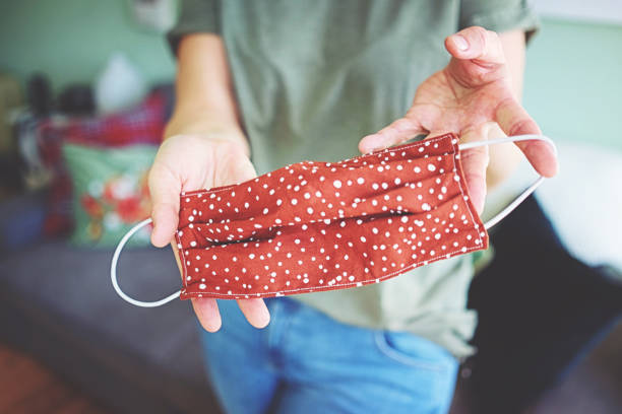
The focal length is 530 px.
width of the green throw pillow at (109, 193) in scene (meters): 0.33
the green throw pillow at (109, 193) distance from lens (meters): 1.76
